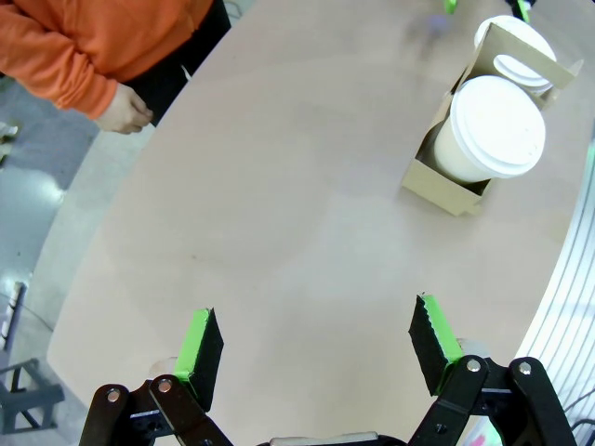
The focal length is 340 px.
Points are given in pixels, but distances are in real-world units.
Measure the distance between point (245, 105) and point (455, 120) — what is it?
0.318m

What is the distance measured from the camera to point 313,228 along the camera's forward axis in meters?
0.418

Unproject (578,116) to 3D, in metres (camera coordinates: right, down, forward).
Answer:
(0.451, -0.179, 0.382)

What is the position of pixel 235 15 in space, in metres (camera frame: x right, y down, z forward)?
(-0.346, -1.194, 1.611)

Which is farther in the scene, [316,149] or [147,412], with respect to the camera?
[316,149]

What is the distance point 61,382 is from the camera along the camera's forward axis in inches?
56.62

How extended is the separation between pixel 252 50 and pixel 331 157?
0.748 feet

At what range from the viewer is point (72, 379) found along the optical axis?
1.422 feet

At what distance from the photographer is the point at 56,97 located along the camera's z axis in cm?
42.0

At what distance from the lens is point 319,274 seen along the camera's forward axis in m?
0.407

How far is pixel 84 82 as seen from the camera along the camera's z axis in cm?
43.4

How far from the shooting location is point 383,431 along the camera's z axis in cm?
35.9

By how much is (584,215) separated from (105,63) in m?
0.921

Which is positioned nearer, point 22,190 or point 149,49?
point 149,49

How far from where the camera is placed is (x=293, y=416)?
0.380m

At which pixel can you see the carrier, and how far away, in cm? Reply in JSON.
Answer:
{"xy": [436, 182], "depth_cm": 33.1}

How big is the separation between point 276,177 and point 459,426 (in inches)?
15.34

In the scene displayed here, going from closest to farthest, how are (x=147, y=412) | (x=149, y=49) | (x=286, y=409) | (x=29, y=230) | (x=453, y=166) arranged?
(x=147, y=412), (x=453, y=166), (x=286, y=409), (x=149, y=49), (x=29, y=230)
